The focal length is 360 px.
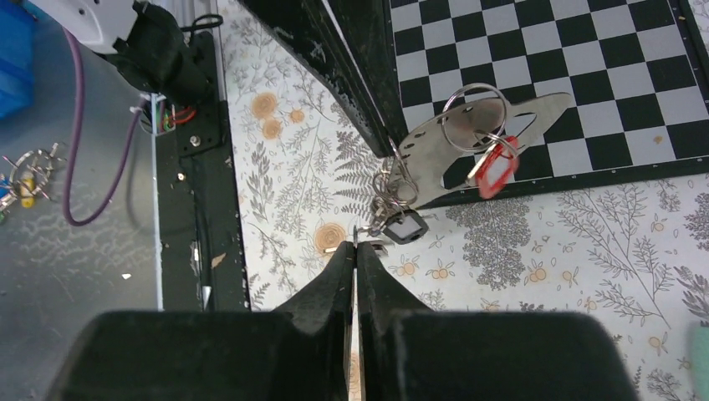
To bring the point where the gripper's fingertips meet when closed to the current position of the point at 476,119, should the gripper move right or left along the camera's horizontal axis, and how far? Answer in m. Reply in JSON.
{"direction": "right", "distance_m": 0.042}

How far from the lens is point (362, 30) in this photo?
0.342 ft

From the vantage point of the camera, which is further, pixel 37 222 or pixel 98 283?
pixel 37 222

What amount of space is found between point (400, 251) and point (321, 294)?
0.322m

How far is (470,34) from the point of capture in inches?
16.57

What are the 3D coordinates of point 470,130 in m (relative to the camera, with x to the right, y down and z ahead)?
(0.040, -0.026, 0.128)

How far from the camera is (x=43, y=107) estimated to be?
621mm

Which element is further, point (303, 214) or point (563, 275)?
point (303, 214)

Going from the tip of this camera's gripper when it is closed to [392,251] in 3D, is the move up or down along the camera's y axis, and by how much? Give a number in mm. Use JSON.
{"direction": "down", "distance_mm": 35}

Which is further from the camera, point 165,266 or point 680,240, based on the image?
point 165,266

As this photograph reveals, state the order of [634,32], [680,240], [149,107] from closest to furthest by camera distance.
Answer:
[680,240] → [634,32] → [149,107]

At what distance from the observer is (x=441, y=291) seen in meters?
0.384

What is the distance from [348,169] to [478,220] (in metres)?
0.164

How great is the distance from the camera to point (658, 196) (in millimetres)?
352

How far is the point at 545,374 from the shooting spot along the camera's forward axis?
0.030m

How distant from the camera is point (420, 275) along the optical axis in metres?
0.393

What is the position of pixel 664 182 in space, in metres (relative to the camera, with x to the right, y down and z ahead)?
(0.302, -0.022, 0.353)

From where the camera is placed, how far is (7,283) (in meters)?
0.548

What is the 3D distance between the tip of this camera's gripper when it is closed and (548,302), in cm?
29.0

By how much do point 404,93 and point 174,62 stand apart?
0.942ft

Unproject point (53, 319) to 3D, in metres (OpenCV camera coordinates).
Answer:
(-0.432, 0.163, 0.508)

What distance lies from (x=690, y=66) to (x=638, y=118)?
71 millimetres

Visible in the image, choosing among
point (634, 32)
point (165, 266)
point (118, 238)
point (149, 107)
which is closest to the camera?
point (634, 32)

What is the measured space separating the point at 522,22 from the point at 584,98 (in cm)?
11.4

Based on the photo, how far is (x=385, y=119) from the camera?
127mm

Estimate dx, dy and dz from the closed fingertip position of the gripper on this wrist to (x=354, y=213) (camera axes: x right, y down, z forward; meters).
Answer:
(-0.003, -0.008, 0.280)

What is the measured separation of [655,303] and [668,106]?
191mm
